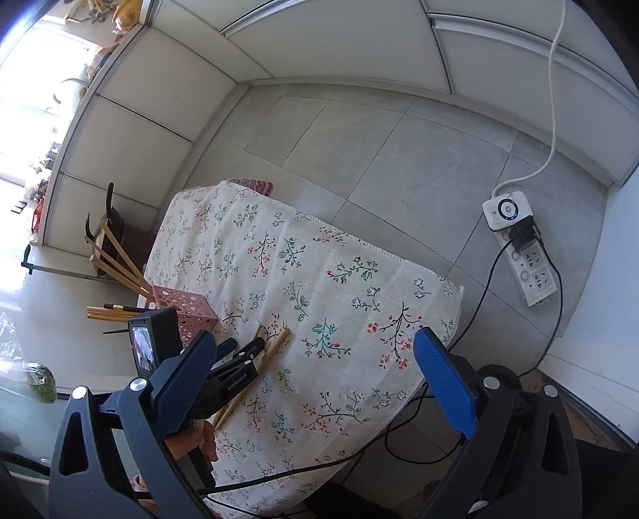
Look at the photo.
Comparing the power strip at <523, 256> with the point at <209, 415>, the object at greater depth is the power strip at <523, 256>.
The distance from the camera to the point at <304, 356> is 26.2 centimeters.
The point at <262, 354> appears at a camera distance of 29.8 centimeters.
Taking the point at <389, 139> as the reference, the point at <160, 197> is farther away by 55.9 centimeters.
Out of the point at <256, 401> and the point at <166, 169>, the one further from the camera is the point at <166, 169>.
